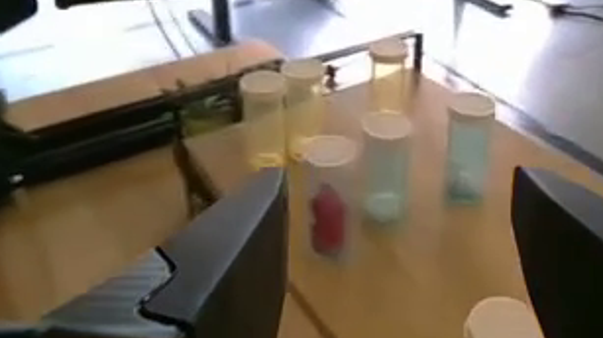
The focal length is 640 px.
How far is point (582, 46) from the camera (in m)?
2.832
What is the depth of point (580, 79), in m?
2.563
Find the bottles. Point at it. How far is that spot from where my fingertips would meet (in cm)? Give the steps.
Where the fingertips would meet: pixel (412, 189), depth ≈ 10.9 cm
Bottles: pixel (387, 169), depth ≈ 32.8 cm
Ahead = object depth - fingertip depth = 32.8 - 10.9 = 21.9 cm
Right of the fingertips ≈ 0.8 cm
Down from the fingertips ≈ 2.7 cm
Total distance = √(ahead² + right² + down²) = √(21.9² + 0.8² + 2.7²) = 22.1 cm
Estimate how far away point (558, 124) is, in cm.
227.7
